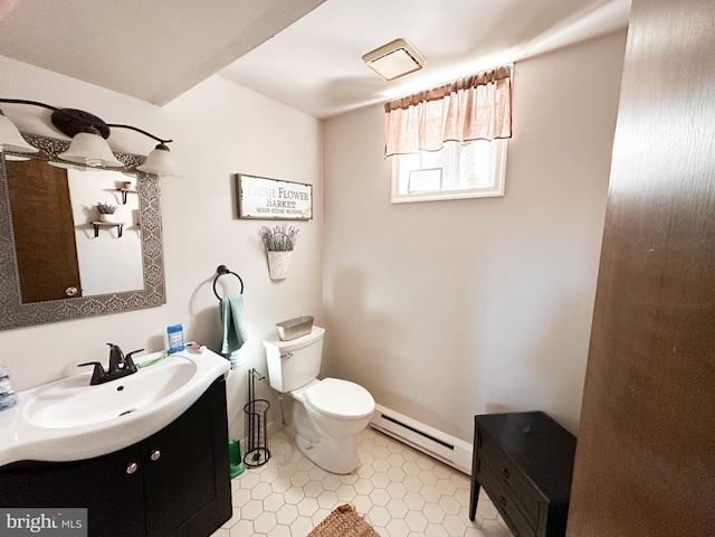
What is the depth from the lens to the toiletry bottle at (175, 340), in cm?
141.9
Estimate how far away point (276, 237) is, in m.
1.895
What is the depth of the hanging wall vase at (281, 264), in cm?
189.5
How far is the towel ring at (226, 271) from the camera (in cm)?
163.8
